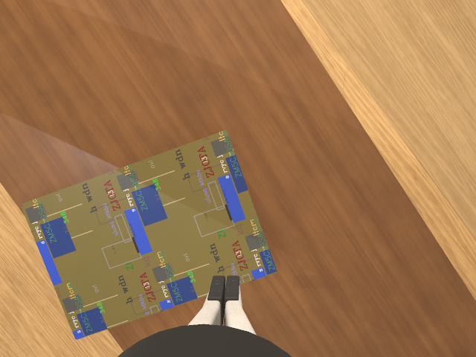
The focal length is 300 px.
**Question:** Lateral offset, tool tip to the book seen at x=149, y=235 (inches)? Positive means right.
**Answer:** -2.9

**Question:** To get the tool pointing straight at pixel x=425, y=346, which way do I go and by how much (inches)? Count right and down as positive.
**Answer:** (6.9, 4.1)

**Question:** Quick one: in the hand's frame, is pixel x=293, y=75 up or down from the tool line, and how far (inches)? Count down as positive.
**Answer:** -5.4

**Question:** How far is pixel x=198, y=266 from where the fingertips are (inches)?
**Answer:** 4.3

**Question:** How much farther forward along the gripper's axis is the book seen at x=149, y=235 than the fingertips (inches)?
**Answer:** 4.0

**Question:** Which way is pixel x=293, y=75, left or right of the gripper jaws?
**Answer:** right

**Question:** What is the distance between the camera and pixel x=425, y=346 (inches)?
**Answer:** 10.8

